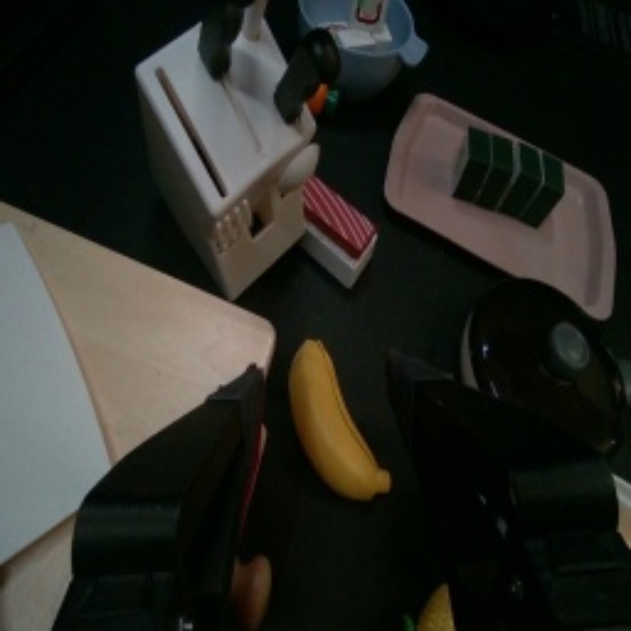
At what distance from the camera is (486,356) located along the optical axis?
26.8 cm

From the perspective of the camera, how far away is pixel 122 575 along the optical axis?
6.8 centimetres

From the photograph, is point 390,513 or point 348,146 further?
point 348,146

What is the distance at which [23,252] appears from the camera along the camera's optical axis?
0.157 m

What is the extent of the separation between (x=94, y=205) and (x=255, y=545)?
0.241m

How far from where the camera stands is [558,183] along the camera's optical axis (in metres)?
0.355

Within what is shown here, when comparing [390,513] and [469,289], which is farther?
[469,289]

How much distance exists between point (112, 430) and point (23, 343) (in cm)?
4.3

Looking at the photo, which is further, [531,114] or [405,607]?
[531,114]

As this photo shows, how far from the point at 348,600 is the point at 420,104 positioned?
0.376 m

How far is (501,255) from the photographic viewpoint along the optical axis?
0.356 meters

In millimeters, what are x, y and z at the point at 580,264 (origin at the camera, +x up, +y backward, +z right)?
(39, -372, 256)

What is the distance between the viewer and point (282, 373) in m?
0.282

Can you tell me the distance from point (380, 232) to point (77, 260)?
0.251m

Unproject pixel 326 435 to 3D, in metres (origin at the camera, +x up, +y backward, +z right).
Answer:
(-0.053, -0.236, 0.006)

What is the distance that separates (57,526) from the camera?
11.9 centimetres

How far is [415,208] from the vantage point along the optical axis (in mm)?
364

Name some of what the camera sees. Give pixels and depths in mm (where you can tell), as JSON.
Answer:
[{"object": "dark green block", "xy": [513, 173], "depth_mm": 351}, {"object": "pink tray", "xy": [563, 247], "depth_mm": 378}, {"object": "banana", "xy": [336, 425], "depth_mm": 239}, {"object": "tan cutting board", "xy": [99, 370], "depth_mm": 144}, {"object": "knife block", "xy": [230, 178]}]
